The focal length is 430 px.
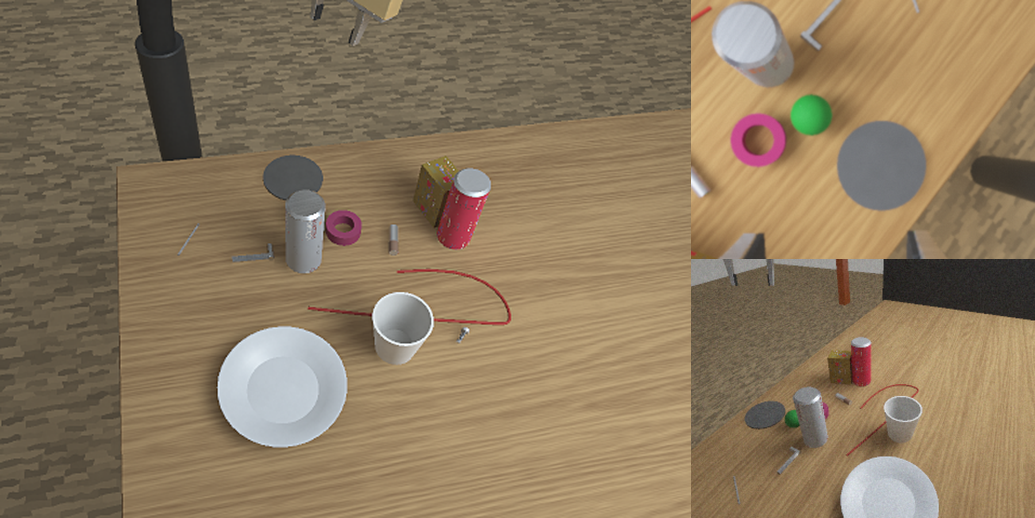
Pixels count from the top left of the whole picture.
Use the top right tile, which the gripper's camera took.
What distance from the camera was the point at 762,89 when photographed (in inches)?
18.22

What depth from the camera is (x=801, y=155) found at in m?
0.465

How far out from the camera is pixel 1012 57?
0.487 m

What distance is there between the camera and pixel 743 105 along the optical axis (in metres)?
0.461

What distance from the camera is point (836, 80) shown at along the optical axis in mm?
470

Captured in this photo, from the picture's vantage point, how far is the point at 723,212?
0.457 metres

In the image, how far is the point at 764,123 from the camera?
1.456ft

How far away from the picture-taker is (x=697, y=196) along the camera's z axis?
455mm

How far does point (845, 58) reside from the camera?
47.1 cm
